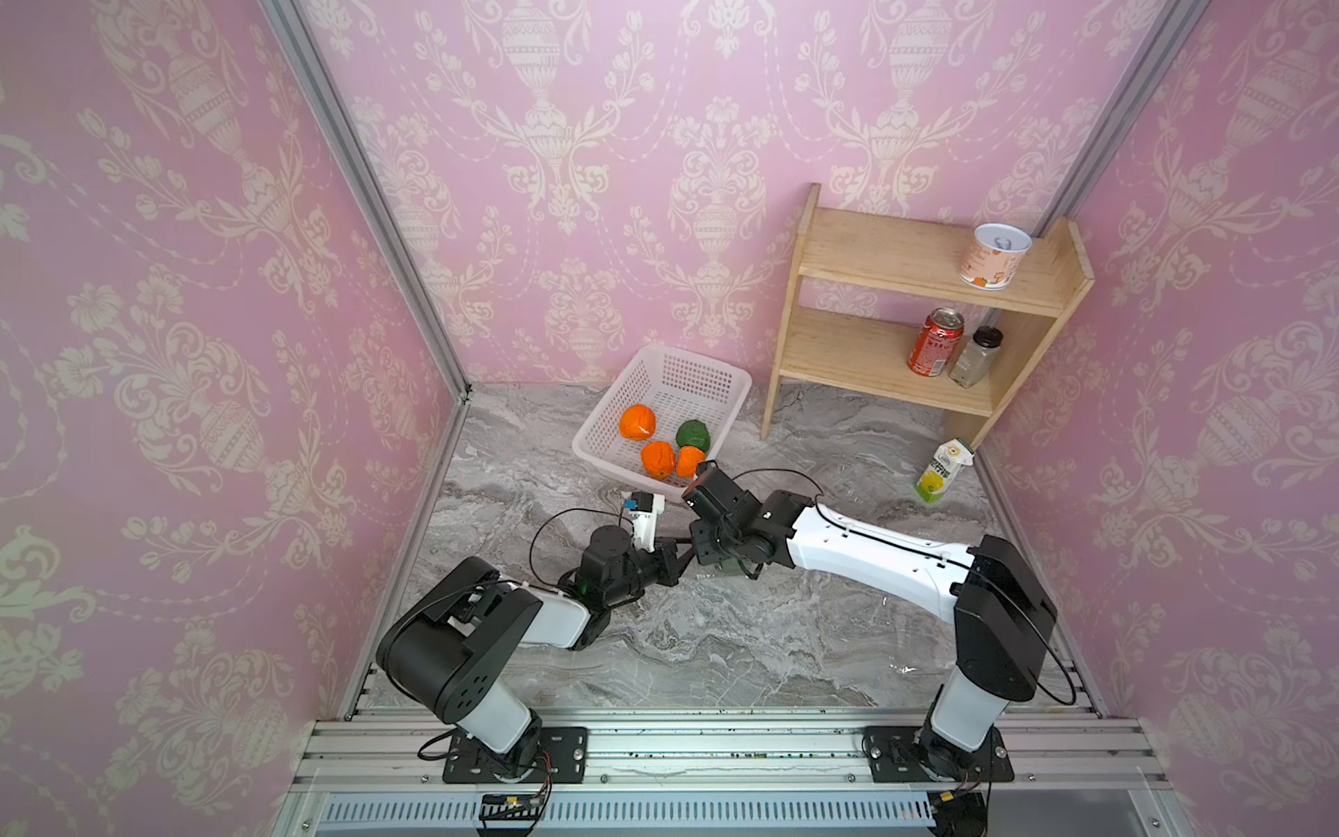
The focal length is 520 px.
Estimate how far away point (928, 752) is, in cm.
66.3
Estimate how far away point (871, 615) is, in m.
0.887
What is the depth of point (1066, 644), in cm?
90.5
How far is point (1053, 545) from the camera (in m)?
0.960
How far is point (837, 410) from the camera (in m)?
1.190
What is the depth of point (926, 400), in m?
0.921
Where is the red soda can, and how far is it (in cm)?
(931, 351), 89.8 cm
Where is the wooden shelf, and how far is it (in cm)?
(936, 358), 90.4 cm
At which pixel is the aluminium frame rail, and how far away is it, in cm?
(656, 772), 74.5 cm
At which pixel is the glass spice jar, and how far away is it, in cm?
(970, 368), 89.8 cm
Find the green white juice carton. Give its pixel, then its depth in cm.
(950, 458), 93.5 cm
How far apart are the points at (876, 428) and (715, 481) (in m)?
0.636
